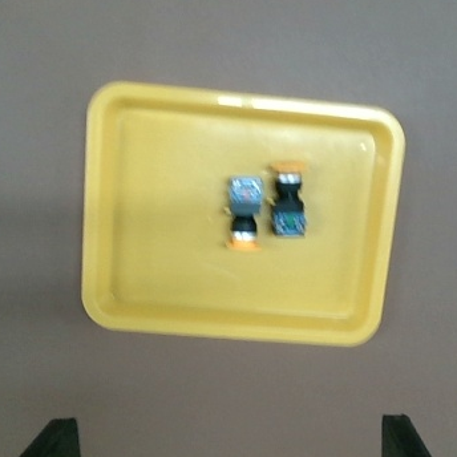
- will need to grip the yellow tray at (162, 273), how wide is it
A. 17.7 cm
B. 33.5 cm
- B. 33.5 cm
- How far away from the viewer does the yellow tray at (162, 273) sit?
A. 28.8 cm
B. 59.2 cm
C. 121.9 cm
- B. 59.2 cm
